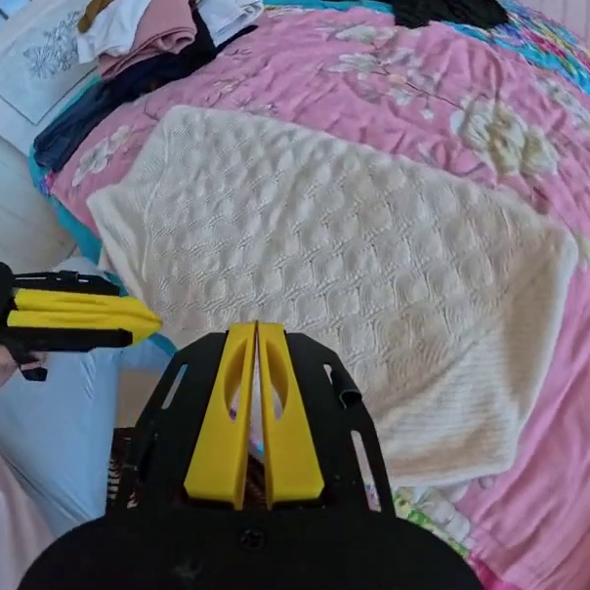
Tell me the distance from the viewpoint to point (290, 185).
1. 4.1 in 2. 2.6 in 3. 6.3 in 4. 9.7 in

4.

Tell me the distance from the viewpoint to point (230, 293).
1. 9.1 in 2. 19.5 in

1.

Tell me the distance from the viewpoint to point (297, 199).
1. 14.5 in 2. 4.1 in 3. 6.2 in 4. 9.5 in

4.

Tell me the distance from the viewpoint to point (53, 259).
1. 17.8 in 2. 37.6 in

2.

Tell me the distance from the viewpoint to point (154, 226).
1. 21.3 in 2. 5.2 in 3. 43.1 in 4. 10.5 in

4.

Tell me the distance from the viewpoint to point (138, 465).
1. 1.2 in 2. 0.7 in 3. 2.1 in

3.

